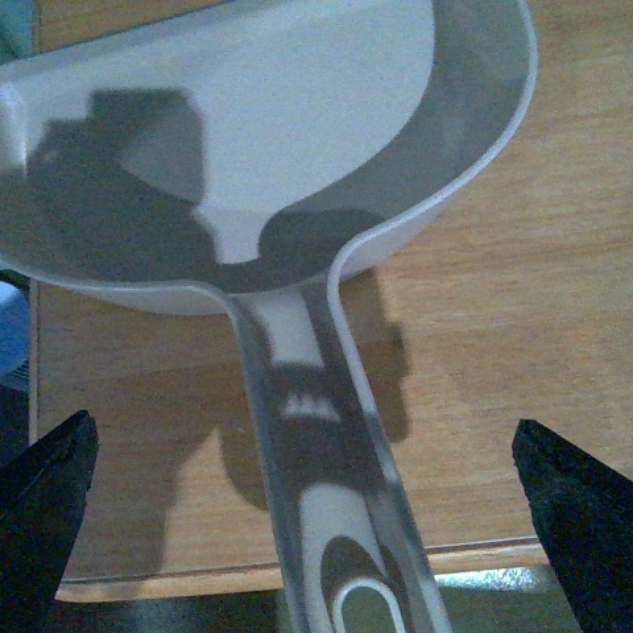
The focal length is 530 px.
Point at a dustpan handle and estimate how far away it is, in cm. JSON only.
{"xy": [347, 540], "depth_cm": 11.9}
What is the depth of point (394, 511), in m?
0.11
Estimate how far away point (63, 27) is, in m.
0.26
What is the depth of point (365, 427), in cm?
12.7
